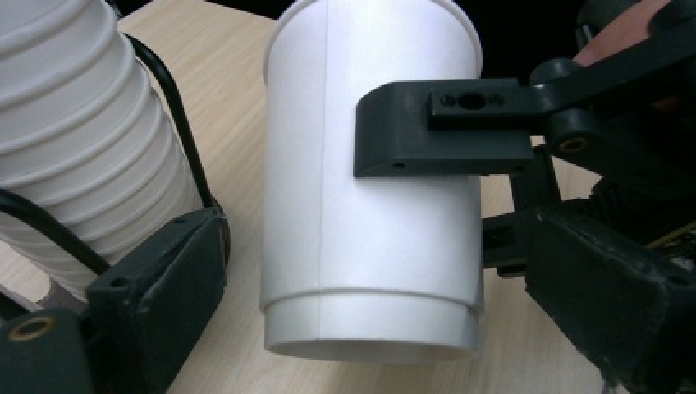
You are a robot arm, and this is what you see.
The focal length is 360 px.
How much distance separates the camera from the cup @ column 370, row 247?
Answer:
Around 9.3 cm.
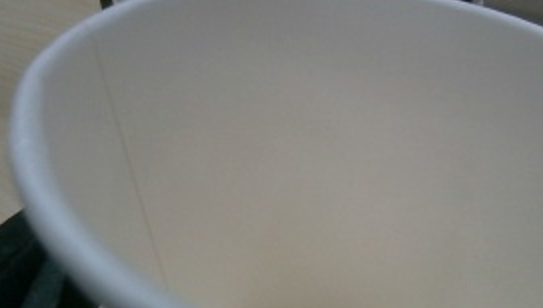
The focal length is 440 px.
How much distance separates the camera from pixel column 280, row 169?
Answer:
Around 10.1 cm.
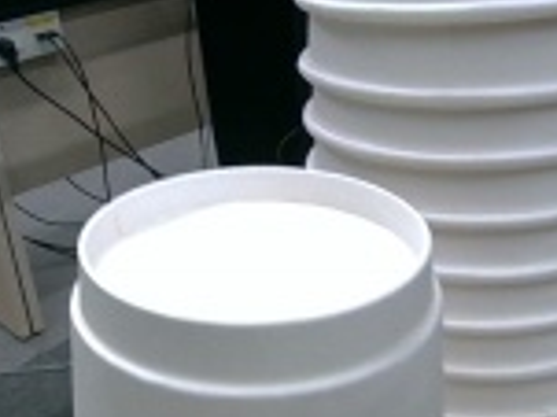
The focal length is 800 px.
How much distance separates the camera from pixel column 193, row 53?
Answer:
Around 187.3 cm.
